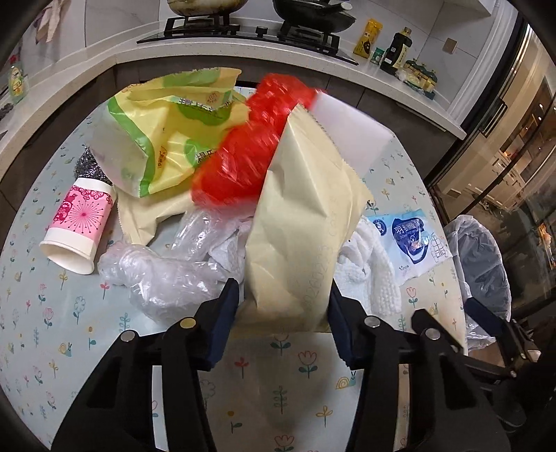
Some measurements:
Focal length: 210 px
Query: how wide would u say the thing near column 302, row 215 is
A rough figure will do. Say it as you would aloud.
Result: Two inches.
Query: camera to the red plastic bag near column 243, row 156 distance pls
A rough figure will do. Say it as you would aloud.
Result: Five inches.
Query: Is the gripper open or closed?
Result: Partly open, holding something
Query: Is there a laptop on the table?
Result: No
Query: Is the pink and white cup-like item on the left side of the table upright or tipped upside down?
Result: Upside down
